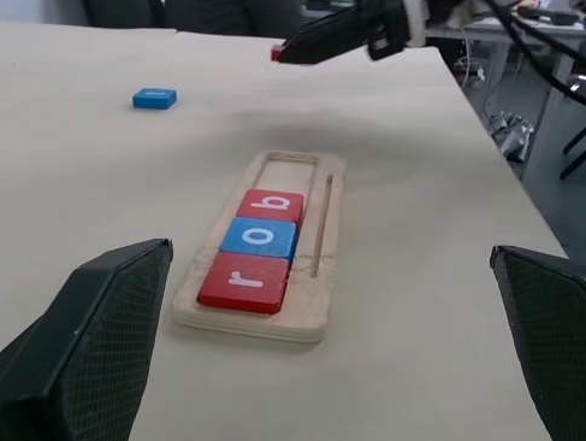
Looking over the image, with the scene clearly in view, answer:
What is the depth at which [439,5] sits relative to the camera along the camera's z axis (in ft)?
1.00

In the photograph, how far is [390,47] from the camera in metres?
0.32

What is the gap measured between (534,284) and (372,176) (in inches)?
8.56

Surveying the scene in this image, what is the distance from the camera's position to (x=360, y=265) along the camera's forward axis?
0.706ft

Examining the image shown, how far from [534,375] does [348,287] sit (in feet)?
0.39

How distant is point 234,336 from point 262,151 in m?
0.16

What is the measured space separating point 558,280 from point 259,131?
293mm

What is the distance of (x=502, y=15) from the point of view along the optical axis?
308mm

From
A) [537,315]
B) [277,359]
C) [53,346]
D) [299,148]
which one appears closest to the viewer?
[53,346]

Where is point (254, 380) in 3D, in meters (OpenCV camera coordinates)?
(-0.013, 0.052, 0.154)

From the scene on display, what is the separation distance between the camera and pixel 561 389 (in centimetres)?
7.4

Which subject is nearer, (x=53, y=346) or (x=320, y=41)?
(x=53, y=346)

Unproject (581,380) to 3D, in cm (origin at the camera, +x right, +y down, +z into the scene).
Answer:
(4.3, 2.4, 6.9)

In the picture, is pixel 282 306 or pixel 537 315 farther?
pixel 282 306

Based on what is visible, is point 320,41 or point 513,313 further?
point 320,41

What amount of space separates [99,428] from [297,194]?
187mm

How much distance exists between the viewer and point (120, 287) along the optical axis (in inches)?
2.88

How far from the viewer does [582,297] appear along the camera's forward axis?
69mm

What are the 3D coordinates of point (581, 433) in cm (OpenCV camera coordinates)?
(4.3, 3.2, 6.9)

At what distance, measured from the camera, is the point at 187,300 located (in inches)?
6.98

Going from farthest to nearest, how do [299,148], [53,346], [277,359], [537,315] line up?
[299,148], [277,359], [537,315], [53,346]

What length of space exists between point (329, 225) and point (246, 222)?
0.04 metres

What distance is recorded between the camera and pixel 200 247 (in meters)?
0.22
